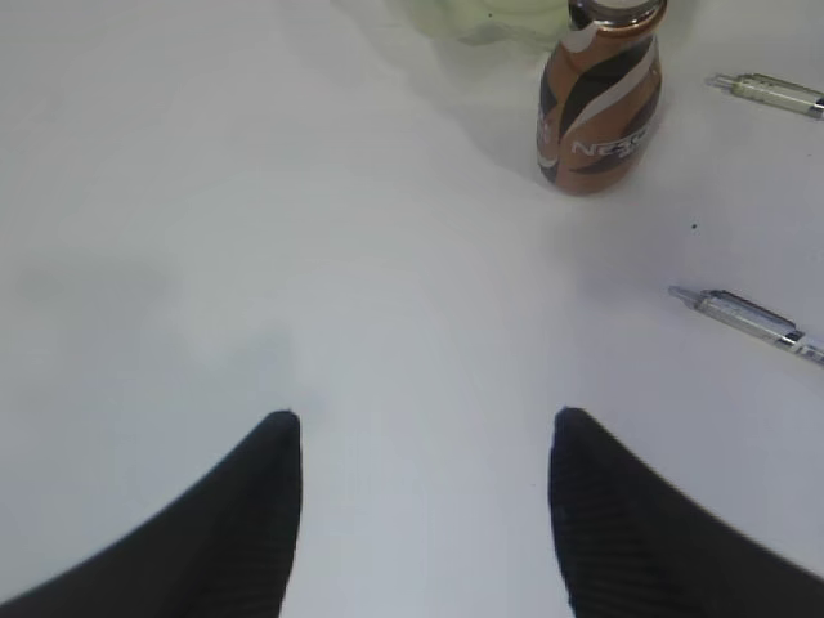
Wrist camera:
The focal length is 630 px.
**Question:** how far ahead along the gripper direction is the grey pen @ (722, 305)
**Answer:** For the fingertips to be even with the grey pen @ (722, 305), the arm must advance 21.0 centimetres.

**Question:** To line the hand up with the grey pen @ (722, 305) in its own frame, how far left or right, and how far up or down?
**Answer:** To center the grey pen @ (722, 305) on the tool axis, the gripper moves 15.9 centimetres to the right and 5.6 centimetres down.

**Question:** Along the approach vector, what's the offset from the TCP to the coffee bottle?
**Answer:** Depth-wise, along the approach, the coffee bottle lies in front of the fingers by 18.3 centimetres.

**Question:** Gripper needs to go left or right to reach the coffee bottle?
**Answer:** Aligning the TCP with the coffee bottle requires a shift to the right.

